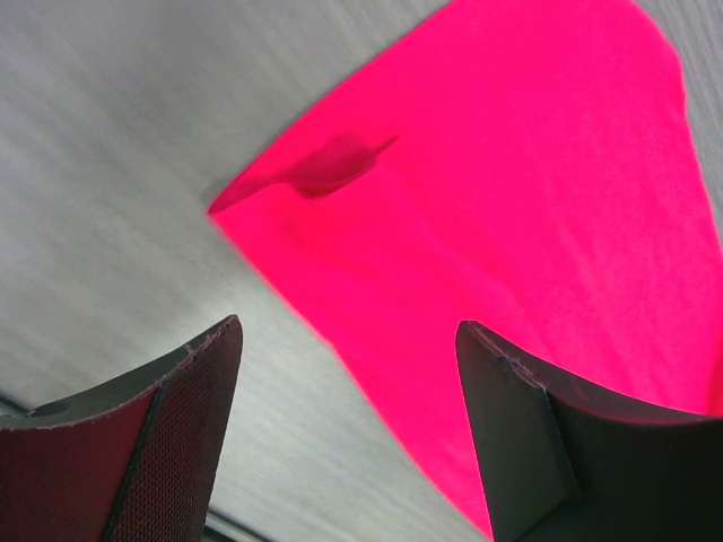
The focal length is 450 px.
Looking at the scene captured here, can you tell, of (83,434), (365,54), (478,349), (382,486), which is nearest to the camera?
(83,434)

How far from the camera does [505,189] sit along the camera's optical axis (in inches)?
11.22

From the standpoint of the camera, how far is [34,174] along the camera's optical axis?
20.8 centimetres

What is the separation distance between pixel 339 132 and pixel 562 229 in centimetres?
17.1

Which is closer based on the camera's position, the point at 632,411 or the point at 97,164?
the point at 632,411

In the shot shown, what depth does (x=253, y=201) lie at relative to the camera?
241mm

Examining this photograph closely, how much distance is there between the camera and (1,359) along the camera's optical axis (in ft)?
0.747

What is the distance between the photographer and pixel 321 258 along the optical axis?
0.262m

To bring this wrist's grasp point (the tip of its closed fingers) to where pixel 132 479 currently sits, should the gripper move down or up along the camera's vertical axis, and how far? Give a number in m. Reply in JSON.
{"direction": "down", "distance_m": 0.017}

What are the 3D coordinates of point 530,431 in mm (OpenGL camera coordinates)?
(34, -32, -90)

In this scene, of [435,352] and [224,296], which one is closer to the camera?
[224,296]

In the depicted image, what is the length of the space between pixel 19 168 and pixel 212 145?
0.290 feet

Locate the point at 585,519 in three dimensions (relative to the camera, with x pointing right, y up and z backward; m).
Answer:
(0.036, -0.040, -0.072)

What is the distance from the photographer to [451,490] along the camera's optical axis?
35.0 centimetres

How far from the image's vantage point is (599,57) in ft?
0.919

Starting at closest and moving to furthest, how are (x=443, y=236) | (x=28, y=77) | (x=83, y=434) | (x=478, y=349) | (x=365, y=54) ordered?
1. (x=83, y=434)
2. (x=478, y=349)
3. (x=28, y=77)
4. (x=365, y=54)
5. (x=443, y=236)

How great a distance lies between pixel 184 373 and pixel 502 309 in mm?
254

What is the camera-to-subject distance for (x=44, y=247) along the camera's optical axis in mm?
218

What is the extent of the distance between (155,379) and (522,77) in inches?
10.47

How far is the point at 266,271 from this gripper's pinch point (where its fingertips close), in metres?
0.120

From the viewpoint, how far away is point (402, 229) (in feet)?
0.893

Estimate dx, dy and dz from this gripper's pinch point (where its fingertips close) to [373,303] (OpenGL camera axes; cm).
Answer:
(1.0, -0.1, -13.2)

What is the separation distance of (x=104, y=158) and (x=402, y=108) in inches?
6.22

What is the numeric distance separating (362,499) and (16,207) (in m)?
0.284

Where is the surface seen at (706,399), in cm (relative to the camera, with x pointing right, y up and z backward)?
(32.5, -11.9, -41.4)

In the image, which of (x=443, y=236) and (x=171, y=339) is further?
(x=443, y=236)

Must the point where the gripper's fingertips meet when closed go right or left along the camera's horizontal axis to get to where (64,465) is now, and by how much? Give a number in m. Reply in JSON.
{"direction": "left", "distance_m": 0.036}
